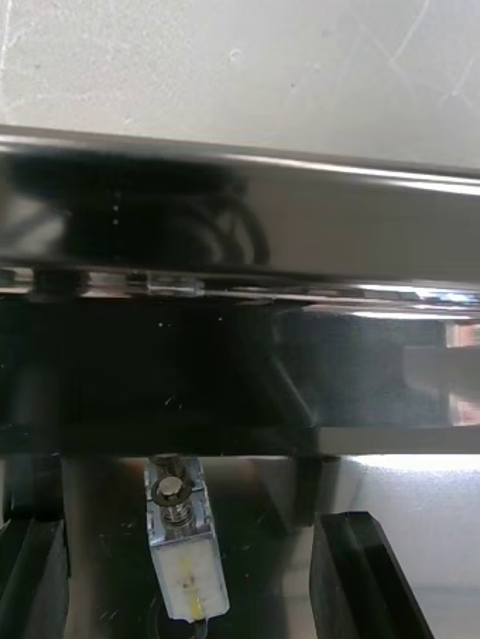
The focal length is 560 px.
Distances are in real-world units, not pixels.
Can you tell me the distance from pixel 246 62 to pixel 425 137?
0.030 metres

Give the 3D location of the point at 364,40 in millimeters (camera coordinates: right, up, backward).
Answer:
(18, 39, -76)

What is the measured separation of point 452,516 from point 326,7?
0.335ft

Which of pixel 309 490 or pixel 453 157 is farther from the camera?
pixel 309 490

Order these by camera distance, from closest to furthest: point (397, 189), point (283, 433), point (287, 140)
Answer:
1. point (397, 189)
2. point (287, 140)
3. point (283, 433)

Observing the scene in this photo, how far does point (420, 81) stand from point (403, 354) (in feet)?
0.149

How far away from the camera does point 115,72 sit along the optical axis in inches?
2.79

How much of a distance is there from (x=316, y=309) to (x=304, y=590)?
0.221 ft

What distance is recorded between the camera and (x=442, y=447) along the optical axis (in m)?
0.113

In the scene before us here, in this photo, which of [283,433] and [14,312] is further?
[283,433]

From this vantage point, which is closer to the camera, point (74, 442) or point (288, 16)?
point (288, 16)

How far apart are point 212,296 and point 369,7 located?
0.153 ft

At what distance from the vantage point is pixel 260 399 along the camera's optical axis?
98mm

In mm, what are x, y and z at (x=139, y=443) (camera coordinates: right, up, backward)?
(-18, -21, -97)

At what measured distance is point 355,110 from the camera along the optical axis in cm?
8.0

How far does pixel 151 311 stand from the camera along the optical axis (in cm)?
8.5

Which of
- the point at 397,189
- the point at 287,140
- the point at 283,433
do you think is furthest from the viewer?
the point at 283,433

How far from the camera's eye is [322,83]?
3.05 inches

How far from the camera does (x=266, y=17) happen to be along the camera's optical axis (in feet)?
0.236

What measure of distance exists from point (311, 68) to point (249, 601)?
0.105 metres

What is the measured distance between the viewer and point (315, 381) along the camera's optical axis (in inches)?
3.89

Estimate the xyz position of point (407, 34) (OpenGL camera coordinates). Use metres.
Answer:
(0.024, 0.040, -0.077)

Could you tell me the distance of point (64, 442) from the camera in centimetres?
9.4
